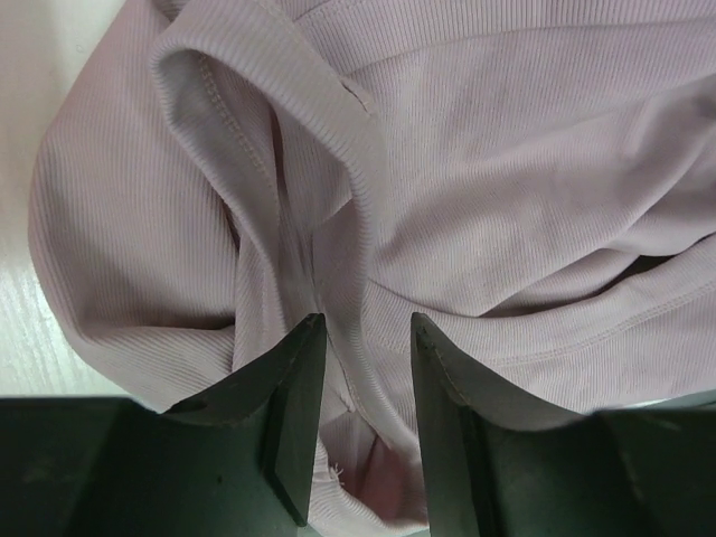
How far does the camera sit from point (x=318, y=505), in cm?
Roughly 16.7 centimetres from the viewpoint.
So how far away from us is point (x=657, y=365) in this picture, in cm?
Maybe 22.7 centimetres.
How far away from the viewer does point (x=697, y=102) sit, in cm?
It's 18.2 centimetres away.
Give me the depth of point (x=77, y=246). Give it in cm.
The camera is 15.5 centimetres from point (x=77, y=246).
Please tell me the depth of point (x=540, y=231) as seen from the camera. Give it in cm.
That's 18.6 centimetres.
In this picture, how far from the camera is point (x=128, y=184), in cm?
Roughly 15.1 centimetres from the viewpoint.
